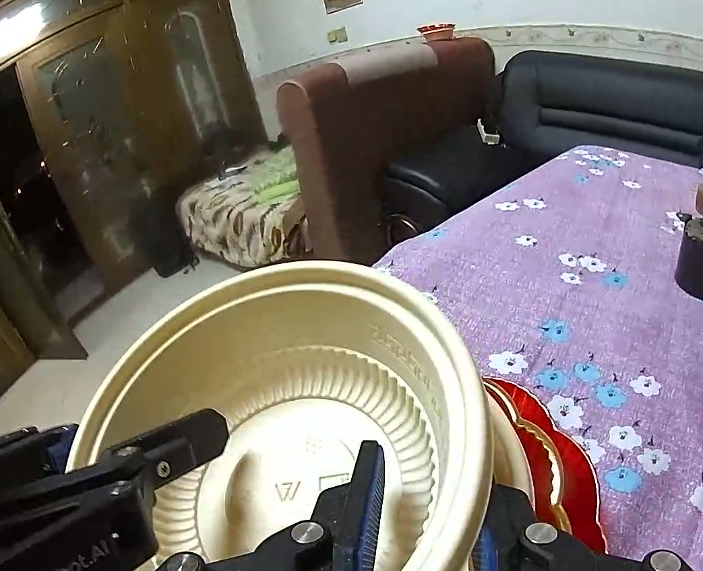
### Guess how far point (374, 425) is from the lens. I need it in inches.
5.5 in

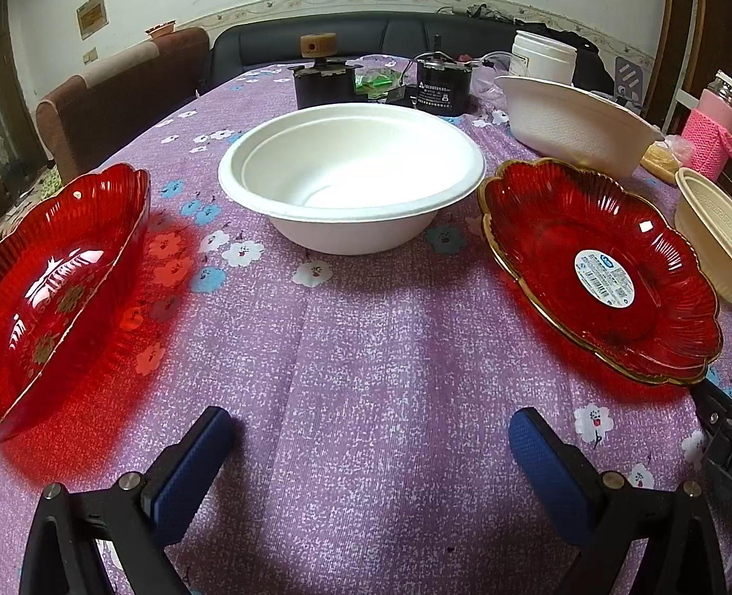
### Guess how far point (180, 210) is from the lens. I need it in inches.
7.6 in

